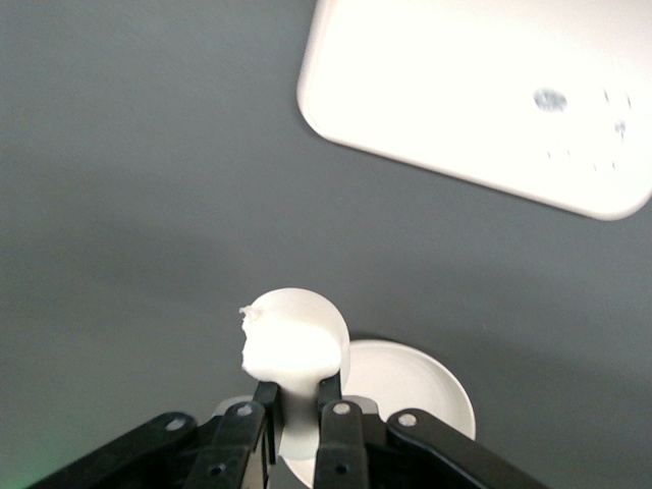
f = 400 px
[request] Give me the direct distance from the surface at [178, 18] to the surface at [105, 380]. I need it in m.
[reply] 0.371 m
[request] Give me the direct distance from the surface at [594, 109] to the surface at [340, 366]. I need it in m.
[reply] 0.315 m
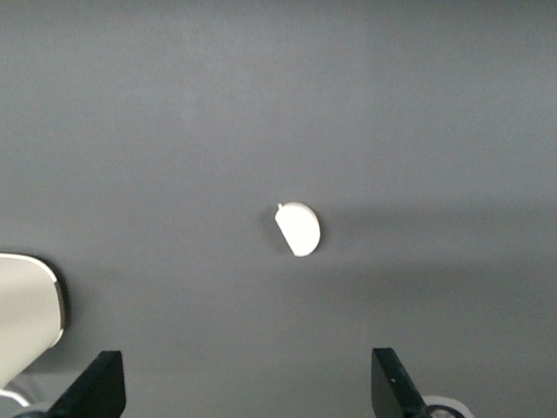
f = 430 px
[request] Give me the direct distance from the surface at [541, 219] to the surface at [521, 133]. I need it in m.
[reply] 0.108 m
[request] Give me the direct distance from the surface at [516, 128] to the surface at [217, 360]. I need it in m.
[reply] 0.472 m
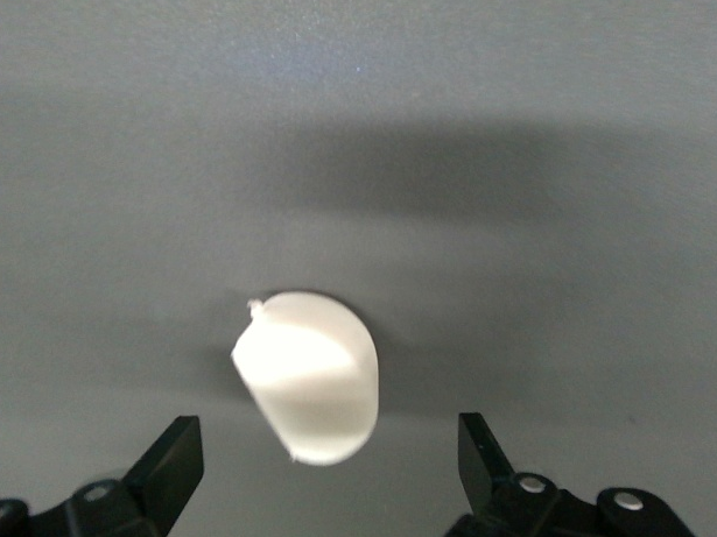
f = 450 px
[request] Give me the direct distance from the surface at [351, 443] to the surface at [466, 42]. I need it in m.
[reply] 0.139 m
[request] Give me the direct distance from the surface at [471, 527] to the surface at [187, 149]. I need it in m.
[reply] 0.139 m
